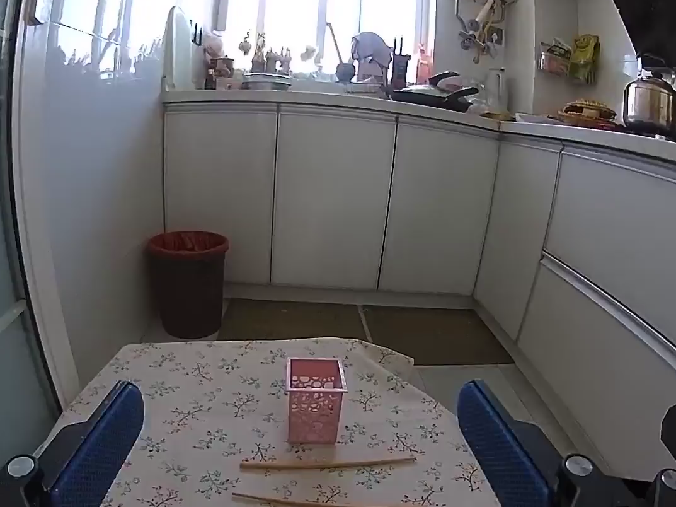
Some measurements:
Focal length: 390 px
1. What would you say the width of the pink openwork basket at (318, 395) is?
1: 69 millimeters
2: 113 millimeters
1
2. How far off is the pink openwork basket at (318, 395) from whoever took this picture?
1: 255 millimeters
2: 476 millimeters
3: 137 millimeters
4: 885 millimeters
2
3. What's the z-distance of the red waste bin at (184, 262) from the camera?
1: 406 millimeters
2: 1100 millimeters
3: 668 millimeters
2
